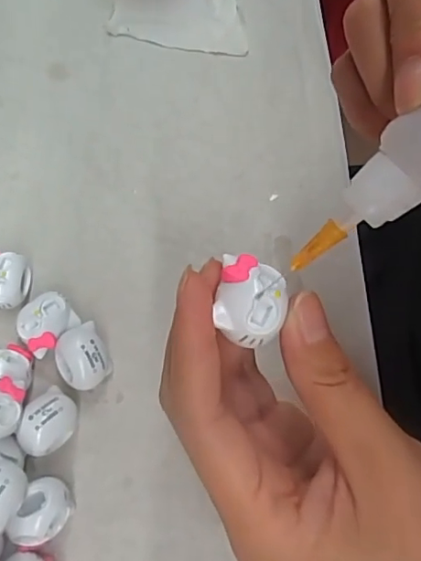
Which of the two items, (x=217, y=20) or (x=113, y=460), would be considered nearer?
(x=113, y=460)

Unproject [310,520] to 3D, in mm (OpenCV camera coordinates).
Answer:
(25, 61, 151)

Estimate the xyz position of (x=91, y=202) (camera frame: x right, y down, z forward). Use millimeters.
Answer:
(-62, -41, 255)

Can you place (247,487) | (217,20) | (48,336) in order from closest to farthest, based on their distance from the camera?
(247,487) < (48,336) < (217,20)

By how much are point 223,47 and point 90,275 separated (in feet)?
0.500

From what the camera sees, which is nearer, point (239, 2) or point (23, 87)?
point (23, 87)

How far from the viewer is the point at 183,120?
269 millimetres

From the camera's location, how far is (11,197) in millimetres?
251

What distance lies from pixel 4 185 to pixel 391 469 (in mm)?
208

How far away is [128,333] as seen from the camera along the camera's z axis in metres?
0.242

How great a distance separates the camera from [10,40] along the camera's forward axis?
27.0cm

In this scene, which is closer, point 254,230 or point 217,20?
point 254,230

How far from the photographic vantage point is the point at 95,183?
0.258m

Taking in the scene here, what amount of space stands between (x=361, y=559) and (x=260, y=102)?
0.690 feet

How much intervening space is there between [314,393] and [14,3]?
275mm

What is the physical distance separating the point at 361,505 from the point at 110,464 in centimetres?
11.3

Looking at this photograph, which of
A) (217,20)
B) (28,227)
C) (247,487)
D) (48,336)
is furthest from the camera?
(217,20)

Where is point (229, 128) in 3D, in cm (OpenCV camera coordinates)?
(1.0, -8.4, 27.0)

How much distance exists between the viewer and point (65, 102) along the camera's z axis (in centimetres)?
26.6

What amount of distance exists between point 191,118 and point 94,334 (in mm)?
127

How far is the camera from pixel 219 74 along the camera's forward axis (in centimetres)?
27.8

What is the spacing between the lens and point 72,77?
0.887 ft

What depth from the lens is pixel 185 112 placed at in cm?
27.0
